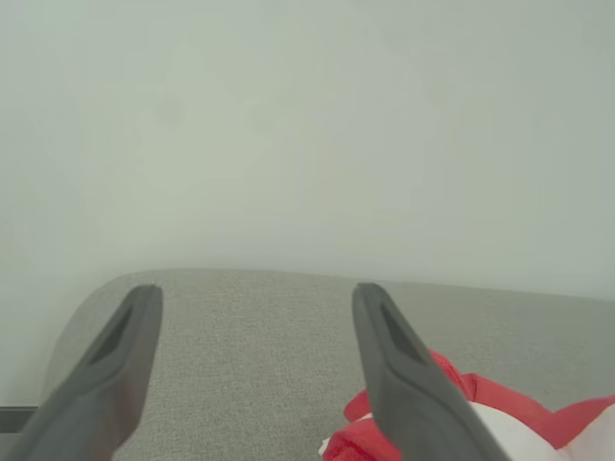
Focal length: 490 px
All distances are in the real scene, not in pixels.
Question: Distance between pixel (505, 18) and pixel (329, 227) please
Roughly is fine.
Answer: ~26 cm

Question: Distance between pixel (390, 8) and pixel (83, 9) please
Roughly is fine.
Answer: ~26 cm

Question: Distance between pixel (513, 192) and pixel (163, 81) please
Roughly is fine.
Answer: ~41 cm

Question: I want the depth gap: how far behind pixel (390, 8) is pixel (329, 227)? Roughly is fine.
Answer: ~11 cm

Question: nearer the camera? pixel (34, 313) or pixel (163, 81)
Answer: Pixel (163, 81)

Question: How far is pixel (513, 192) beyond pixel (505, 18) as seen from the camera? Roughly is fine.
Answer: ~11 cm

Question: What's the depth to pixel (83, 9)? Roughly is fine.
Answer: ~40 cm

